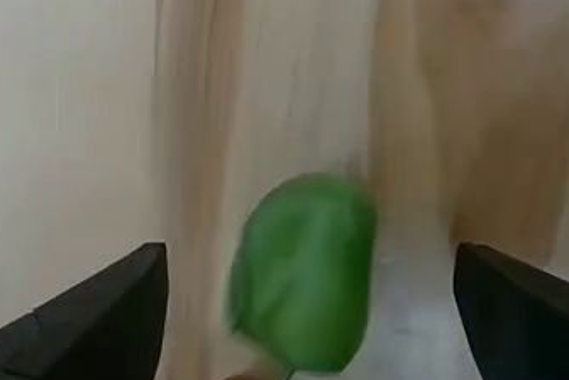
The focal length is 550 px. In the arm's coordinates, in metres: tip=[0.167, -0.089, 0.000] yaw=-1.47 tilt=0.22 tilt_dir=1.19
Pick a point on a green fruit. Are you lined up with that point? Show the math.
Green fruit: pixel (302, 263)
Where the gripper would land: (314, 265)
Offset right in the picture ≈ -0.001 m
Offset up in the picture ≈ 0.004 m
Picture right, in the arm's axes = (cos(yaw), sin(yaw)) = (cos(-1.47), sin(-1.47)) = (0.101, -0.995)
Picture up, in the arm's axes = (-sin(yaw), cos(yaw)) = (0.995, 0.101)
Move = offset right · picture right + offset up · picture up = -0.001 · (0.101, -0.995) + 0.004 · (0.995, 0.101) = (0.004, 0.001) m
Goal = tip + move = (0.167, -0.089) + (0.004, 0.001) = (0.171, -0.088) m
Length of the move = √(0.004² + 0.001²) = 0.004 m
Lined up (within 0.02 m)? 0.004 < 0.02, so yes
